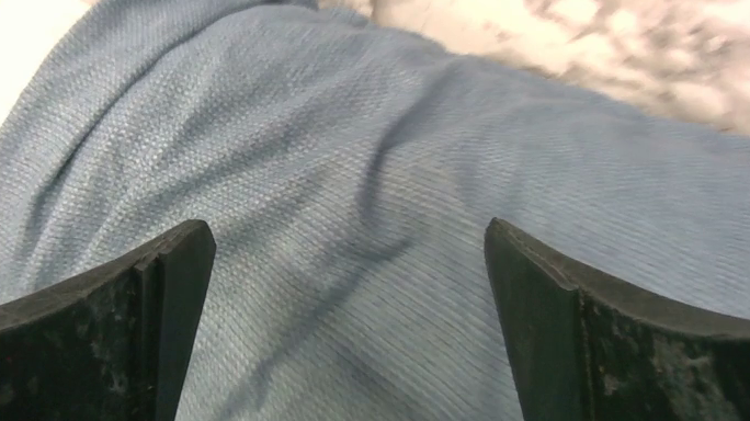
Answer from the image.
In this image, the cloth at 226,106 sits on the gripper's left.
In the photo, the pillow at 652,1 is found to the right of the gripper.
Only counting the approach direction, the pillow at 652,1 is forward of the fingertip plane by 0.288m.
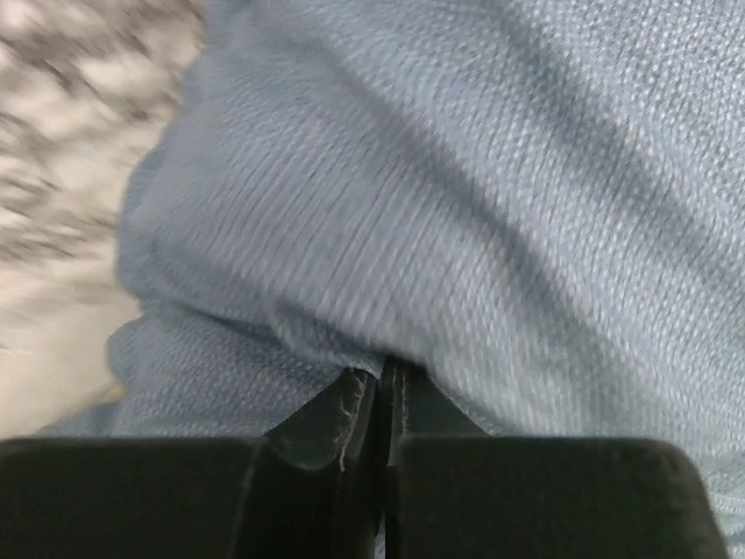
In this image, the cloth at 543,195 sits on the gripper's right.
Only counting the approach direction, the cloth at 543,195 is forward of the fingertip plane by 0.007m.
